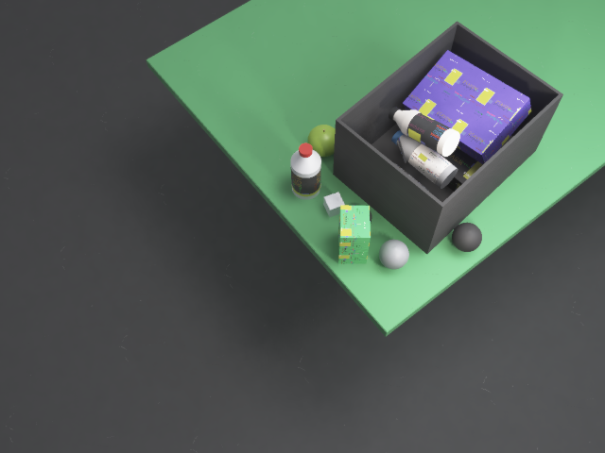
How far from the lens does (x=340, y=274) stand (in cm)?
160.2

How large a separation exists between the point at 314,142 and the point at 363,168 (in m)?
0.173

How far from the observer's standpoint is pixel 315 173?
5.251ft

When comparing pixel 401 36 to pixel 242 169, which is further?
pixel 401 36

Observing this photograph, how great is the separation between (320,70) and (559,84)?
0.614 meters

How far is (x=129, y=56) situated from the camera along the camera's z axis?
8.968 feet

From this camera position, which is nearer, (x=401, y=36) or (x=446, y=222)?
(x=446, y=222)

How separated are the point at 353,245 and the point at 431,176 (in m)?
0.230

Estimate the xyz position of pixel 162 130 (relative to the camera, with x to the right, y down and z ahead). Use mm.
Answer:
(-504, -344, 2569)

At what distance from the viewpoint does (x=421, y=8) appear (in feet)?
6.471

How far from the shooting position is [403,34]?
192.8 cm

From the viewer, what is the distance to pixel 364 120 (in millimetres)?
1627

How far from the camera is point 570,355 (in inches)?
85.21

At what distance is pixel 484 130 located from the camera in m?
1.571

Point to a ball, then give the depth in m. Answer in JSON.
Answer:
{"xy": [393, 254], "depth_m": 1.553}

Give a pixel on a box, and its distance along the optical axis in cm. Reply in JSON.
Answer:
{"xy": [354, 234], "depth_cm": 150.0}

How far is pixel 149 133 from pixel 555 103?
1.492 metres

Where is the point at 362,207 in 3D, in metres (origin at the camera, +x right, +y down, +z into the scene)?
(0.128, -0.041, 1.531)

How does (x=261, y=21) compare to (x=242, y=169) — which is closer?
(x=242, y=169)
